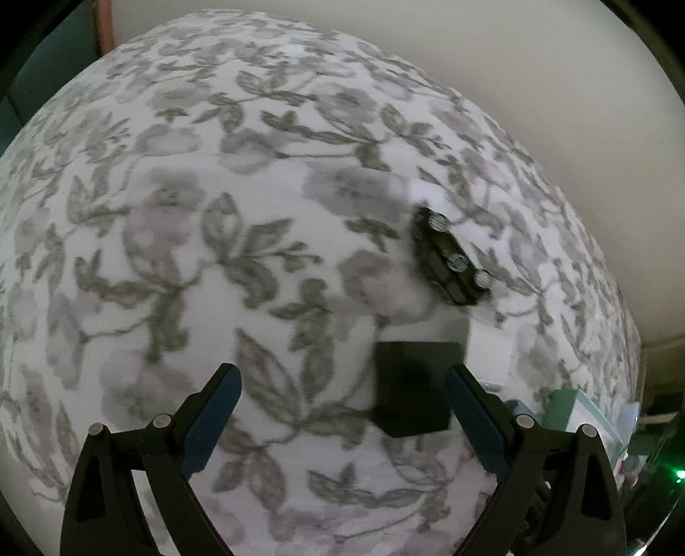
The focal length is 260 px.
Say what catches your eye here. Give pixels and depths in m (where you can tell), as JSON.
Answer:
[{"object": "black bracket", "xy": [450, 257], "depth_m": 0.147}, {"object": "bedsheet", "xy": [214, 171], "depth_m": 0.148}, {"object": "black block", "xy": [411, 385], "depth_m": 0.121}, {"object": "plain pale wall", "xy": [514, 64]}]

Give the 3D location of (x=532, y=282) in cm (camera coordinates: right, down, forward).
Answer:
(17.8, -1.1, 19.8)

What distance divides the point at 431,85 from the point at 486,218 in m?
0.22

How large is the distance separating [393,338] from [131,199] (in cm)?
20.1

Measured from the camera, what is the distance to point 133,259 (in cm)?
12.5

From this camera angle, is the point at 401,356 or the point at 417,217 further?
the point at 417,217

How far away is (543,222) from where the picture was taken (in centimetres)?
23.2

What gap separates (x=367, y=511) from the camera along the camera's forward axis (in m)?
0.12

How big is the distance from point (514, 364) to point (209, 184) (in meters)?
0.26

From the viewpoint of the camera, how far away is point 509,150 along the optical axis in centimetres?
25.4

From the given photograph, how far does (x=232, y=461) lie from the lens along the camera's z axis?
114 mm

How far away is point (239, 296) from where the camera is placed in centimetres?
13.8

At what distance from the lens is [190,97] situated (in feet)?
0.54

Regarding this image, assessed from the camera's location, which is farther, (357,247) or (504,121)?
(504,121)

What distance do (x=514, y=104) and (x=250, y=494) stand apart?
1.687 ft

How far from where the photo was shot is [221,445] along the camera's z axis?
11.5 centimetres

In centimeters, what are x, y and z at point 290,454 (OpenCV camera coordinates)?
(-2.8, 8.8, 12.3)

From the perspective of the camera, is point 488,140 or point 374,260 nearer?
point 374,260
